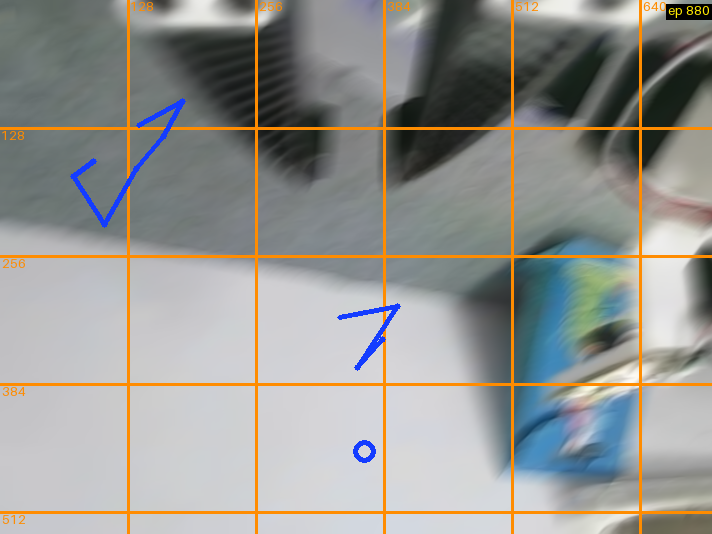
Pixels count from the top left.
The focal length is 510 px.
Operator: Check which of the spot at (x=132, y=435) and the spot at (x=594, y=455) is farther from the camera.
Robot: The spot at (x=594, y=455)
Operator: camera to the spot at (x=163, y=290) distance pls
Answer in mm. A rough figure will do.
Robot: Approximately 494 millimeters
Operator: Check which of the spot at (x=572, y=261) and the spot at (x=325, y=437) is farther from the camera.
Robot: The spot at (x=572, y=261)
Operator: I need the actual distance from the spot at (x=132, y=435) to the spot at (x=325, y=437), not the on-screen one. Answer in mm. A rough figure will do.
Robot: Approximately 176 millimeters
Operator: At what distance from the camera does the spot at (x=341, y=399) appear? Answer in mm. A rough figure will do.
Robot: Approximately 528 millimeters
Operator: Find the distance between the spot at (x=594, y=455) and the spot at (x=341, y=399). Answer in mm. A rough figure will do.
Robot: Approximately 317 millimeters
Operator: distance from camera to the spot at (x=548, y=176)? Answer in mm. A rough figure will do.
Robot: Approximately 490 millimeters
